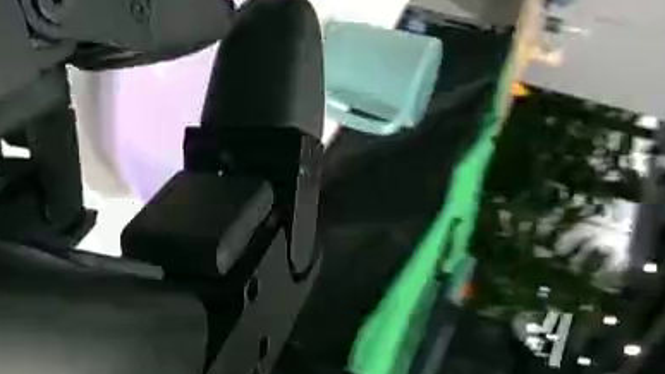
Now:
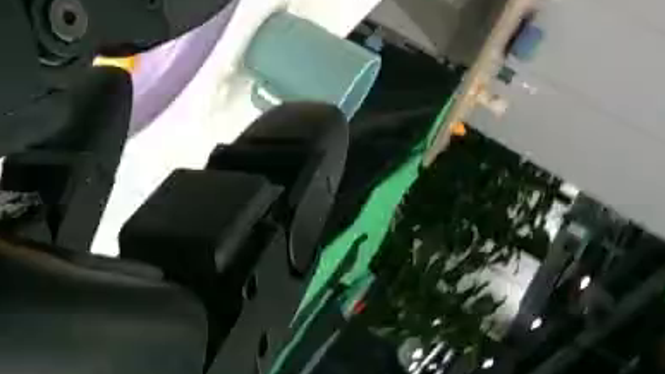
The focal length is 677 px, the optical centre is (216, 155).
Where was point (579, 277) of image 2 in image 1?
out of view
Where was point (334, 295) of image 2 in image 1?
[441, 285]
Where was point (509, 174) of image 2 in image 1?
[582, 122]
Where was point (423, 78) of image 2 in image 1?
[471, 49]
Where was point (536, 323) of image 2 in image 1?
[652, 267]
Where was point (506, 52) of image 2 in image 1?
[546, 2]
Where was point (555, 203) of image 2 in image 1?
[636, 139]
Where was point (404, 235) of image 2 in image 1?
[490, 210]
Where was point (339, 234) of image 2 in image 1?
[432, 222]
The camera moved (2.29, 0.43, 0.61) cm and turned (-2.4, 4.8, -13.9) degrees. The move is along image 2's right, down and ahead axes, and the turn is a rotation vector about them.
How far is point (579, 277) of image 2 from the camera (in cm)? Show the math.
Same point in image 1: out of view, so can't triangulate
Depth by eye ≈ 472.7 cm
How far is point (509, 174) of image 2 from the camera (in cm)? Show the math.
Same point in image 1: (582, 122)
Lens distortion: small
With the camera's turn undone = (582, 122) rotated by (2.4, -4.8, 13.9) degrees = (513, 174)
Parallax in x = 513 - 509 = 4 px, too small to triangulate
Depth by eye ≈ 394.9 cm
